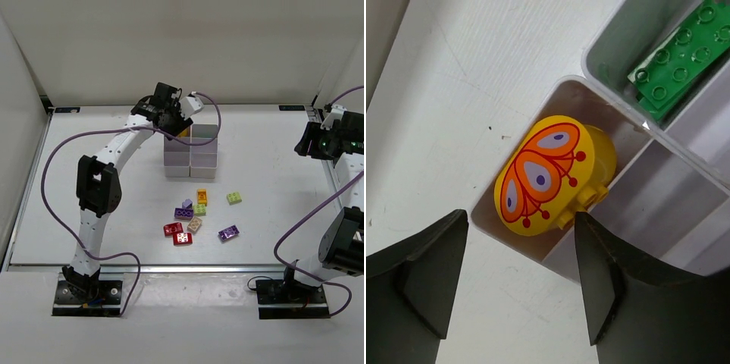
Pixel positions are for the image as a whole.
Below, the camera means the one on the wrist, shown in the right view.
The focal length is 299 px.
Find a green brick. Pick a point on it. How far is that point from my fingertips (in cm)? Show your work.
Where the fingertips would meet: pixel (519, 218), depth ≈ 14.9 cm
Green brick: pixel (687, 53), depth ≈ 18.7 cm
Ahead = object depth − fingertip depth = 18.7 − 14.9 = 3.8 cm
Right of the fingertips ≈ 10.6 cm
Down from the fingertips ≈ -10.0 cm
Straight-line distance = √(ahead² + right² + down²) = √(3.8² + 10.6² + (-10.0)²) = 15.1 cm
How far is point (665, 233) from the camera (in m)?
0.251
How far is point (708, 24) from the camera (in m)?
0.180
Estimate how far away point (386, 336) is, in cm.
7.0
